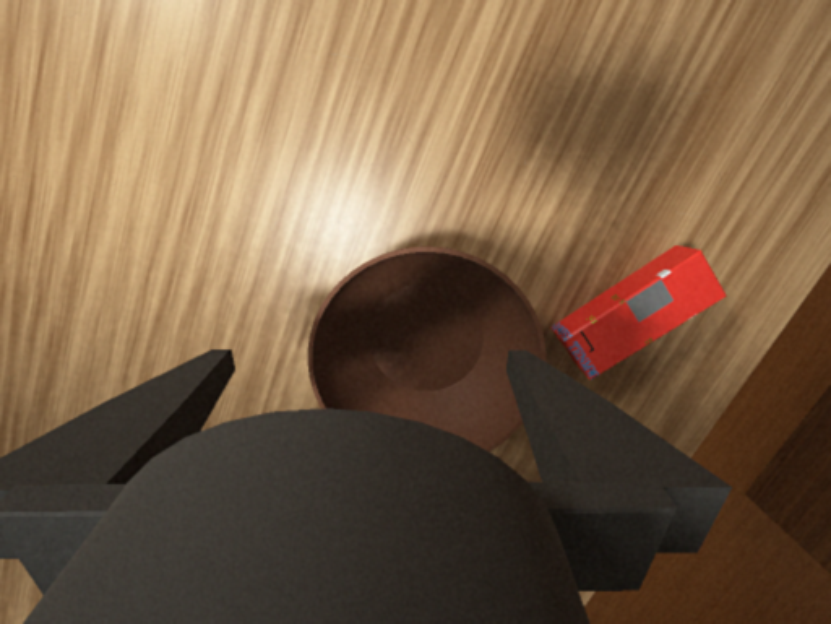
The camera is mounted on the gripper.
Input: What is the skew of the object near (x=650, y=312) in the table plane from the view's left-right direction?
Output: 37°
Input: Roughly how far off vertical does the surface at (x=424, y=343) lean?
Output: 90°
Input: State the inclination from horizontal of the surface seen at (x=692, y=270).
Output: 1°
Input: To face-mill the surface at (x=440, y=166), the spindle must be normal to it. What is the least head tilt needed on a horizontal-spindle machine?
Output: 90°
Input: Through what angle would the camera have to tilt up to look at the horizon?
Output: 74°
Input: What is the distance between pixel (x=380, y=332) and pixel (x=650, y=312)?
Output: 11.5 cm
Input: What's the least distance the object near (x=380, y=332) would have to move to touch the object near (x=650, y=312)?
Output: 1.7 cm
